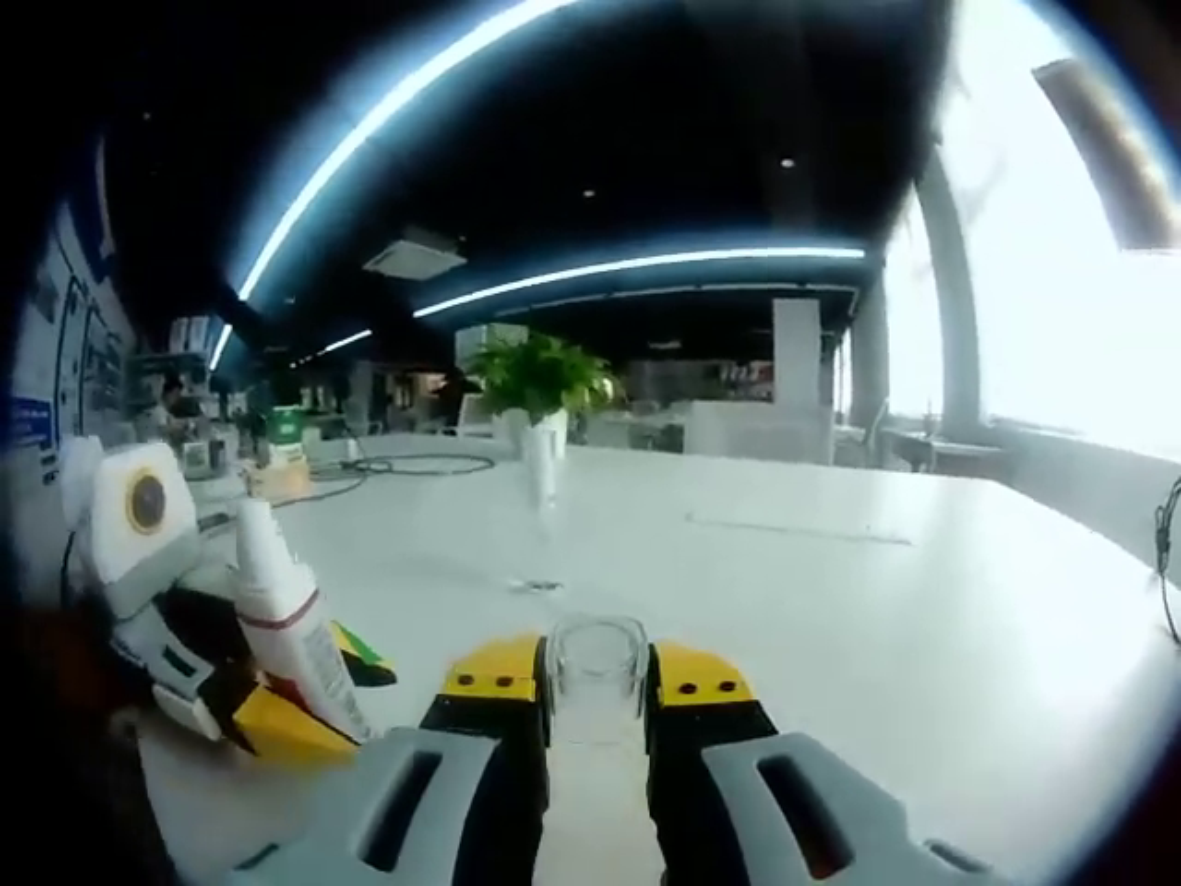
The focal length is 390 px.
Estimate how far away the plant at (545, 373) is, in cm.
92.3
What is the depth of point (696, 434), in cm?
119.9
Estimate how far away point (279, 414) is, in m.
0.564
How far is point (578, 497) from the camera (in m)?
0.608
